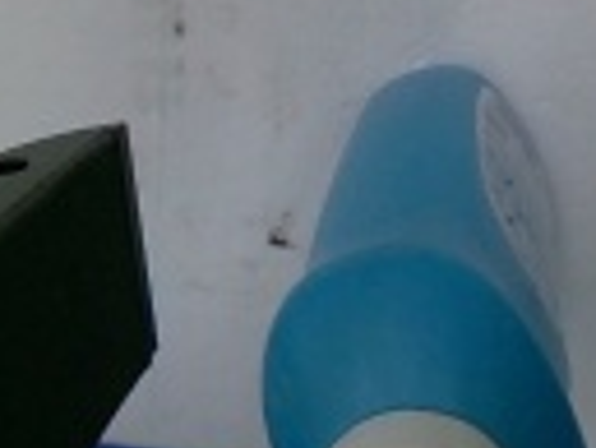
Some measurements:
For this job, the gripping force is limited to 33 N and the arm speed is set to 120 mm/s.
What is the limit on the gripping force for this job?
33 N.
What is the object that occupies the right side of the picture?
It appears to be a blue bottle with a pale label-like area on its side.
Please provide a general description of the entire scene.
A blue, rounded object resembling a bottle lies on a pale surface marked with a few dark specks and smudges. A dark, angular piece, probably part of the gripper, extends into view from the left. The image is somewhat blurry and dimly lit.
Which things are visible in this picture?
A blue bottle-like object, a dark angular piece and a pale, marked surface are visible.
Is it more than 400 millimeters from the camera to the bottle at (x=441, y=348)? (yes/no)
no
